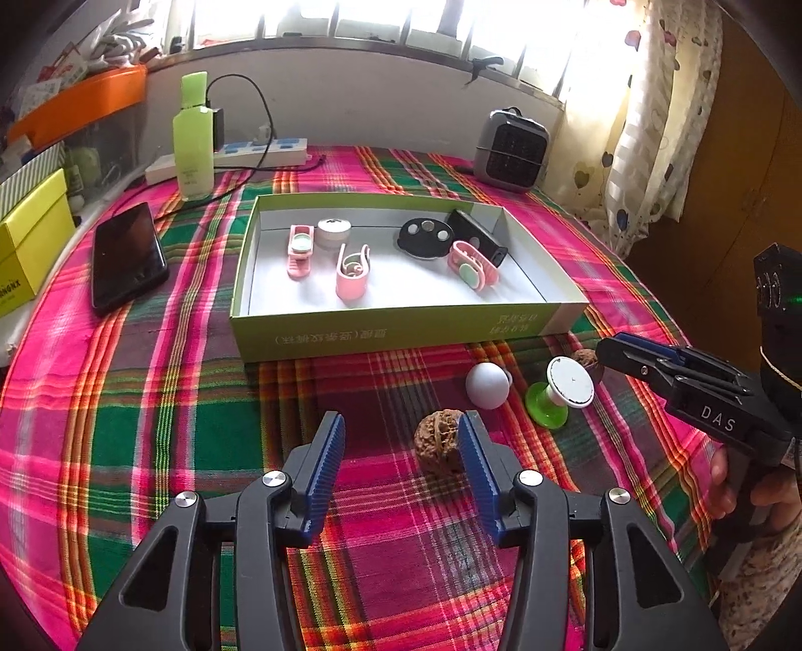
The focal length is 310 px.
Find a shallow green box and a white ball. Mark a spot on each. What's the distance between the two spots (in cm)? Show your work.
Shallow green box: pixel (391, 333), depth ≈ 17.0 cm
White ball: pixel (487, 386), depth ≈ 15.7 cm
Offset across the image ≈ 5.8 cm
Depth offset = 17.0 − 15.7 = 1.3 cm
Straight-line distance = √(offset across the image² + depth offset²) = √(5.8² + 1.3²) = 5.9 cm
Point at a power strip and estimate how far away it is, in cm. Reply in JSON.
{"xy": [241, 155], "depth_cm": 32.6}
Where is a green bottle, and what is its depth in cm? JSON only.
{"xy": [193, 145], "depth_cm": 22.6}
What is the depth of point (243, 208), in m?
0.27
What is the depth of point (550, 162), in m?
0.65
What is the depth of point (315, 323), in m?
0.15
